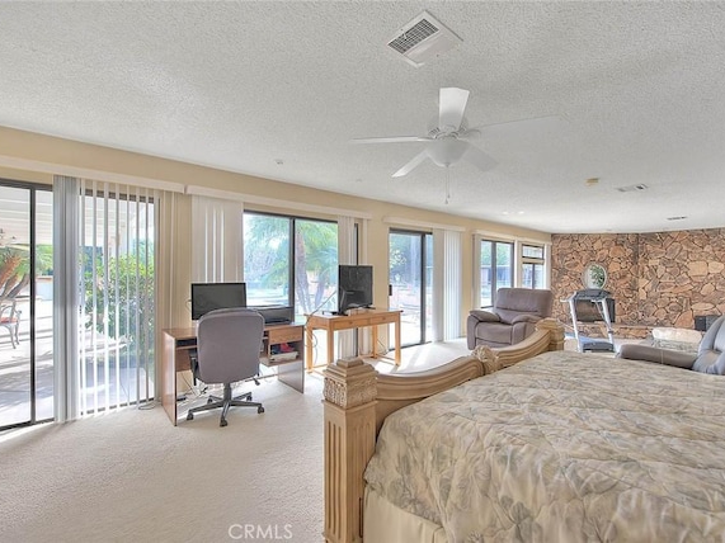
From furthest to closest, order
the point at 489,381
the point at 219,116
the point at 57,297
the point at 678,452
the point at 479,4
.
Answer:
the point at 57,297
the point at 219,116
the point at 489,381
the point at 479,4
the point at 678,452

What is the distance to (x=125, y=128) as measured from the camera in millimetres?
2665

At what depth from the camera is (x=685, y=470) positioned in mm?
955

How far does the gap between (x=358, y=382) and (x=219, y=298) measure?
2494 mm

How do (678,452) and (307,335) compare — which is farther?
(307,335)

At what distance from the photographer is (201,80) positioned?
198 cm

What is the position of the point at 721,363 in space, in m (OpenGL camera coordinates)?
(2.55, -0.65, -2.41)

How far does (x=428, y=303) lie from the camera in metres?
6.13

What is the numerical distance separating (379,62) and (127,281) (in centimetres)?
288

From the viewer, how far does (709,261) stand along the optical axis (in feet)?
24.2

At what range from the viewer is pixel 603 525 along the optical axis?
866mm

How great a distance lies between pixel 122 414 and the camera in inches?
121

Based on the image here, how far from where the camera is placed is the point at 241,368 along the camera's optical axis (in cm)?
300

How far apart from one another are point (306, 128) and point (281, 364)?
240cm

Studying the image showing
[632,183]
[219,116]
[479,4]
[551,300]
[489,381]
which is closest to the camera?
[479,4]

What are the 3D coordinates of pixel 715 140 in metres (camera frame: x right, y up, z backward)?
(2.75, 1.02, -2.65)

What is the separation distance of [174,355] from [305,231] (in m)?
2.24

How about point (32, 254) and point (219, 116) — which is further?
point (32, 254)

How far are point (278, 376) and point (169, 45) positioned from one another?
3316 millimetres

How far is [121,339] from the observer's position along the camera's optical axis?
10.3ft

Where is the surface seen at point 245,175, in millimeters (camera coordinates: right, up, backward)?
(-1308, 1078, -3887)

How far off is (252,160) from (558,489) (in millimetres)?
3374

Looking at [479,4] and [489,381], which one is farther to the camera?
[489,381]
